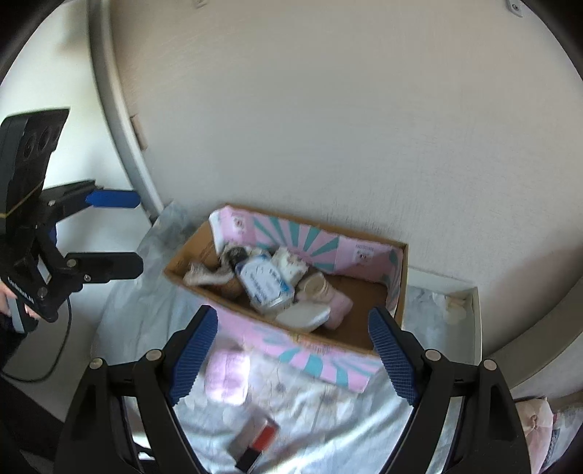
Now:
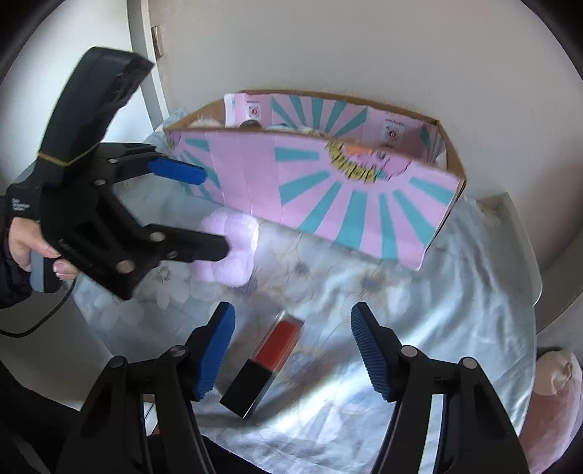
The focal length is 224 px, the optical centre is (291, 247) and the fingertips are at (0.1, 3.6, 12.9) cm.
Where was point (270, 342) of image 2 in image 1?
[261, 437]
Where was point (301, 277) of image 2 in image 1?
[280, 394]
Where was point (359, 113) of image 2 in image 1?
[331, 240]
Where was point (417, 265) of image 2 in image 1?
[361, 389]
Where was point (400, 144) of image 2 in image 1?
[371, 264]
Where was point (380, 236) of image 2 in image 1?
[334, 372]
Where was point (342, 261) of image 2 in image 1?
[308, 383]
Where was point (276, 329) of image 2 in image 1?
[263, 431]
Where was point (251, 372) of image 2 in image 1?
[250, 452]
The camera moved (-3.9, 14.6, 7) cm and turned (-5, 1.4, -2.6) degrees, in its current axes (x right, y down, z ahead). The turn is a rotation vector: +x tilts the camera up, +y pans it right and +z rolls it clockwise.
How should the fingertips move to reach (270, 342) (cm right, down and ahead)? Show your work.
Match in image 1: (261, 437)
Lens distortion: too large to triangulate
Estimated depth: about 14.3 cm
Right of the camera: about -1.4 cm
Down from the camera: about 6.5 cm
Offset = (right, down, depth) - fingertips = (-1.4, 6.5, 14.3) - (0.1, 3.6, 12.9) = (-1.5, 2.9, 1.4) cm
If I closed now, would that point be between the fingertips? no
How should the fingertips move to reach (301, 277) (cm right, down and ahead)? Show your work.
Match in image 1: (280, 394)
Lens distortion: too large to triangulate
Estimated depth: about 19.7 cm
Right of the camera = (x - centre x) * depth / focal length = (301 - 291) * 19.7 / 224 = 0.9 cm
Down from the camera = (y - centre y) * depth / focal length = (277 - 247) * 19.7 / 224 = 2.6 cm
Offset = (right, down, depth) - fingertips = (0.9, 2.6, 19.7) - (0.1, 3.6, 12.9) = (0.8, -1.0, 6.8) cm
If I closed now, would that point be between the fingertips? no
